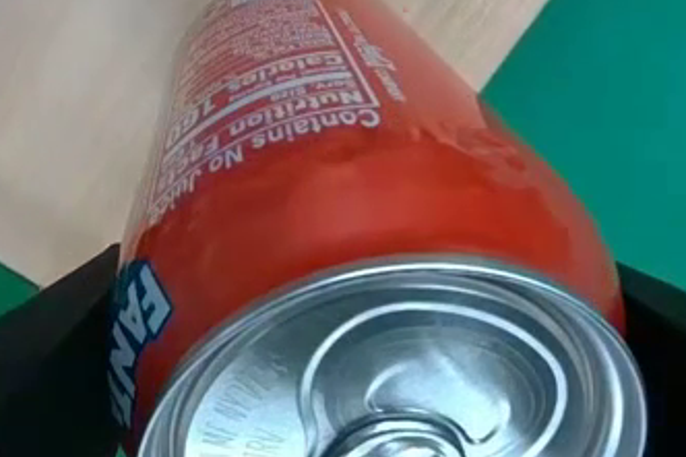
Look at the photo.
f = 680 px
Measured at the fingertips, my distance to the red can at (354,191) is 0.046 meters.
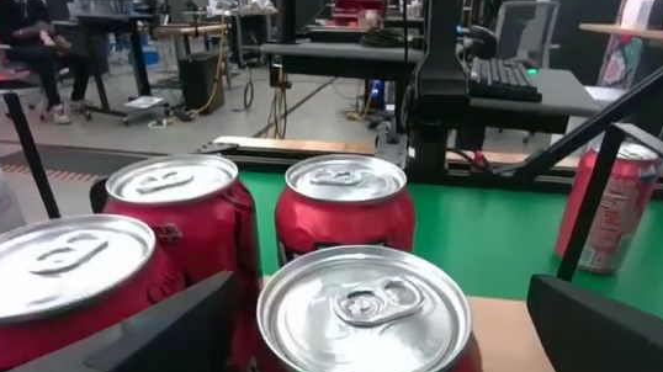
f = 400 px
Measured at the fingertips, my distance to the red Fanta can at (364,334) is 0.019 meters.
